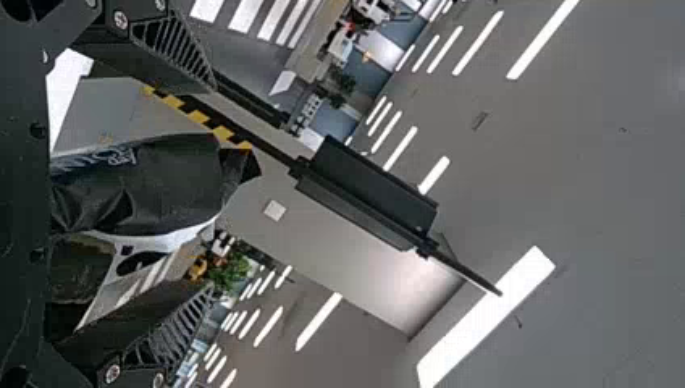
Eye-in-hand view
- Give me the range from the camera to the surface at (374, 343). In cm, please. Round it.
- Roughly 325 centimetres from the viewpoint.
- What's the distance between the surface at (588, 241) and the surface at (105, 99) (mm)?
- About 2752 millimetres.
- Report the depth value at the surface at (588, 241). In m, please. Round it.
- Maybe 1.86 metres.
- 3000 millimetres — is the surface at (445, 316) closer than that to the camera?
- yes
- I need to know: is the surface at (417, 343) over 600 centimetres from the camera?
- no
